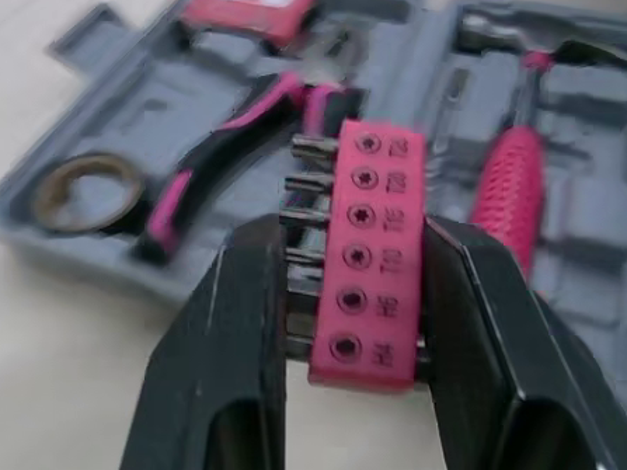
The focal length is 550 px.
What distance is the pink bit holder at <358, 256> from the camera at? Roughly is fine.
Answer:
87 millimetres.
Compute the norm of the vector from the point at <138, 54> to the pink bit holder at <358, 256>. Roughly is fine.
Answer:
213 millimetres.
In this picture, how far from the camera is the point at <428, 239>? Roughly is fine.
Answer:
84 millimetres.
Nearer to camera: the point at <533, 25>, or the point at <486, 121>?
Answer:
The point at <486, 121>.
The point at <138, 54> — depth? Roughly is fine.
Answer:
260 millimetres.
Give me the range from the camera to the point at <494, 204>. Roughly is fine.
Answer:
200 millimetres.
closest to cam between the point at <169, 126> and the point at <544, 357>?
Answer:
The point at <544, 357>.
